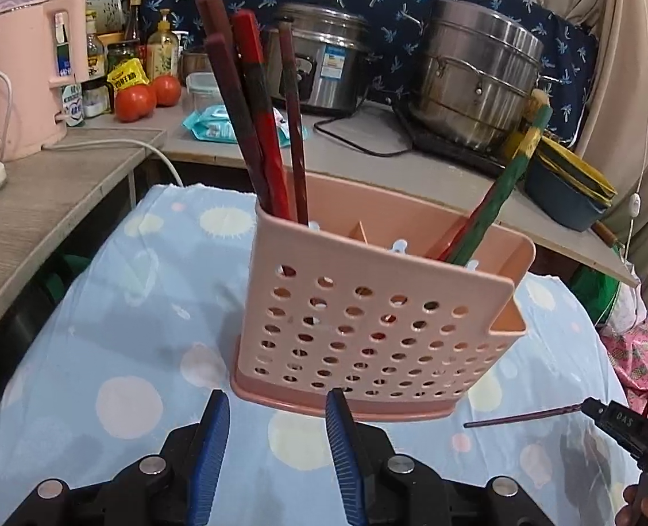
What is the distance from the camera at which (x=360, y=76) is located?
0.750 metres

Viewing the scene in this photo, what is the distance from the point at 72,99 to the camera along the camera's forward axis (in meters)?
0.479

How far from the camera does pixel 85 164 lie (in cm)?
36.5

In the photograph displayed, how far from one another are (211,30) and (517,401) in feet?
1.192

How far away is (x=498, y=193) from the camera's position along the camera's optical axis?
7.69 inches

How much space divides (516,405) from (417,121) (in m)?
0.648

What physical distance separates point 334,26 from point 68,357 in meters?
0.758

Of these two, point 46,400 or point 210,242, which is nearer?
point 46,400

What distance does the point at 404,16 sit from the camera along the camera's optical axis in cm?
82.2

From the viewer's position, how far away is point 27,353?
0.200 m

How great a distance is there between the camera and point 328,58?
0.670 m

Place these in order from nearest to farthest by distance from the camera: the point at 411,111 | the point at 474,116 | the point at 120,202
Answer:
the point at 120,202, the point at 474,116, the point at 411,111

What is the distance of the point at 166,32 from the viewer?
70.5 cm

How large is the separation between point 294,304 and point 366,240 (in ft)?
0.239

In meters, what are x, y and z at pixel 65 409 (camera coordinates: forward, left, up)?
(0.178, 0.175, -0.097)

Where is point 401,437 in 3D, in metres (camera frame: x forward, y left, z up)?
(0.237, -0.062, -0.128)

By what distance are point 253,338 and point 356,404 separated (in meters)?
0.094

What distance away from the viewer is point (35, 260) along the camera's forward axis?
232 millimetres

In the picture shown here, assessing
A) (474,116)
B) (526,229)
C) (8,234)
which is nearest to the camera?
(8,234)

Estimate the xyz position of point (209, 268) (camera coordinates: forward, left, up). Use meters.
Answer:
(0.320, 0.107, -0.004)

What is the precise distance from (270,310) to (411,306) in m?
0.073

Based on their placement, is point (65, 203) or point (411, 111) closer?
point (65, 203)
